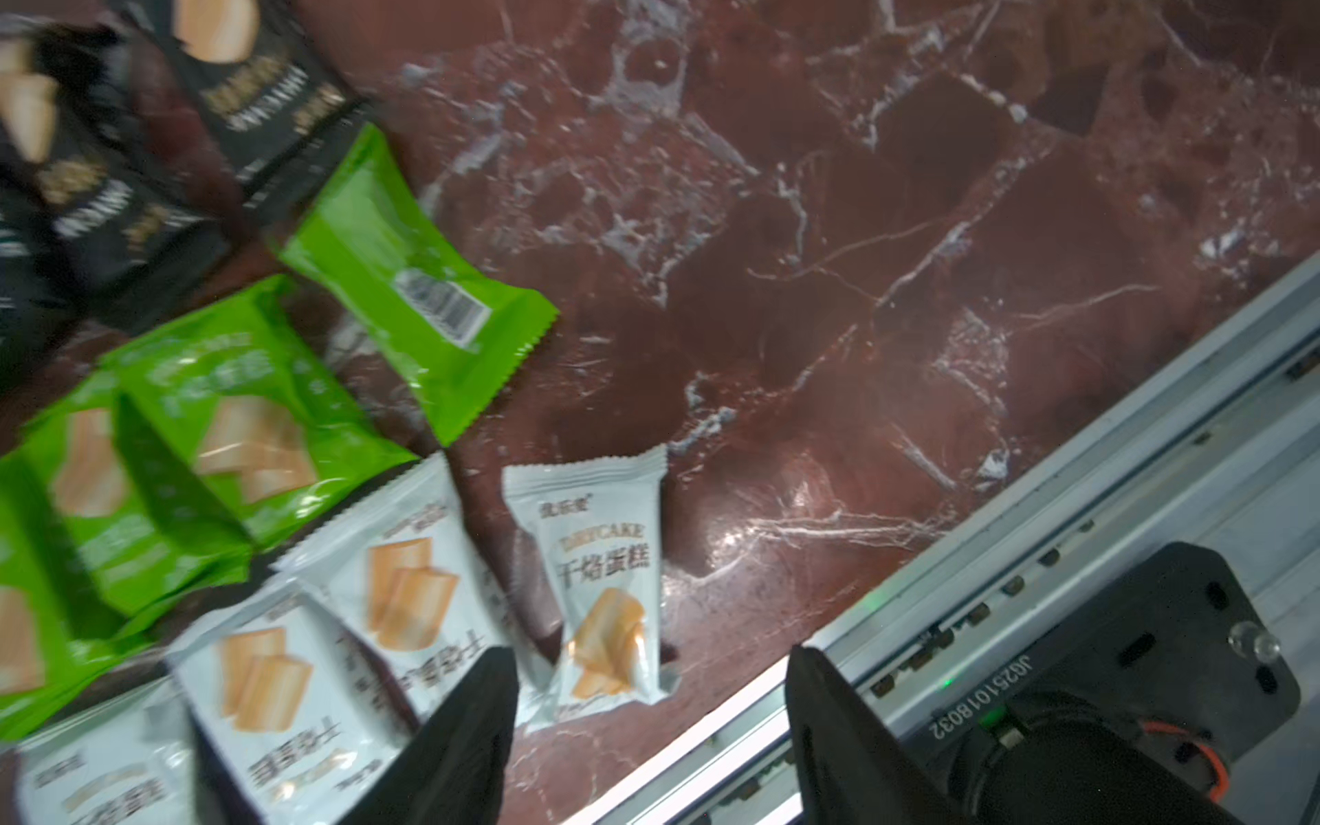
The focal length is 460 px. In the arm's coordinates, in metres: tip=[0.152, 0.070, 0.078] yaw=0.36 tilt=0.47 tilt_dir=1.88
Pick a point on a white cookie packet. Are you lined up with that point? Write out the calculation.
White cookie packet: pixel (295, 714)
Where the gripper would land: (647, 573)
Gap right in the picture ≈ -0.112 m
Gap up in the picture ≈ -0.043 m
Picture right, in the arm's axes = (cos(yaw), sin(yaw)) = (cos(0.36), sin(0.36)) = (0.936, 0.352)
Picture up, in the arm's axes = (-sin(yaw), cos(yaw)) = (-0.352, 0.936)
Move = gap right * picture right + gap up * picture up = -0.112 * (0.936, 0.352) + (-0.043) * (-0.352, 0.936) = (-0.090, -0.080) m
New position = tip + move = (0.152, 0.070) + (-0.090, -0.080) = (0.062, -0.010) m
Length of the move = sqrt((-0.090)^2 + (-0.080)^2) = 0.120 m
Lined up (within 0.02 m)? 0.120 >= 0.02, so no
